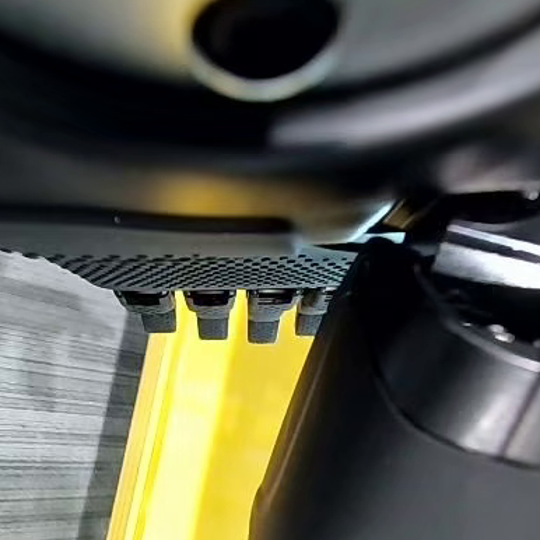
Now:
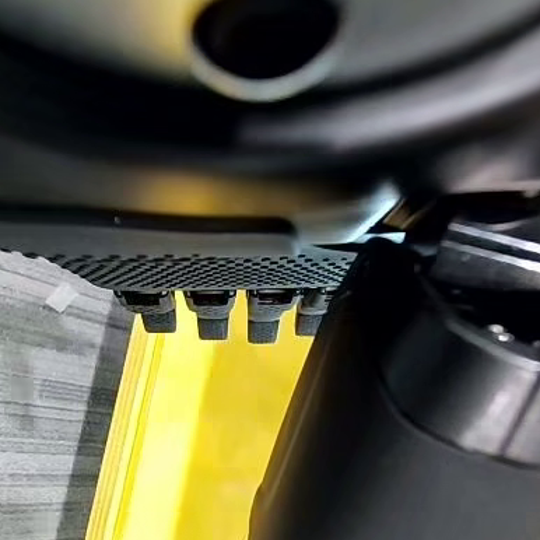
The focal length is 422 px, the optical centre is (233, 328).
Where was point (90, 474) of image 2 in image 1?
[120, 436]
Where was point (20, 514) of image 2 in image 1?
[53, 470]
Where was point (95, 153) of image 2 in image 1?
on the gripper
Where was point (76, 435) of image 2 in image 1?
[105, 397]
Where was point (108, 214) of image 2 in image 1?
on the gripper
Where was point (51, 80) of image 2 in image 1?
on the gripper
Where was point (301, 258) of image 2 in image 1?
on the gripper
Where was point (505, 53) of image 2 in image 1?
on the gripper
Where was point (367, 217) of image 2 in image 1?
on the gripper
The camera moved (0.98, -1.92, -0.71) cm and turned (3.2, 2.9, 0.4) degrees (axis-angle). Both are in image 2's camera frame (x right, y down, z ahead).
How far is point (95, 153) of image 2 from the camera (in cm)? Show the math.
Same point in image 1: it moves with the camera, so can't triangulate
Estimated depth ≈ 5.6 cm
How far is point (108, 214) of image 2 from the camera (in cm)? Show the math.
Same point in image 1: it moves with the camera, so can't triangulate
Estimated depth ≈ 6.8 cm
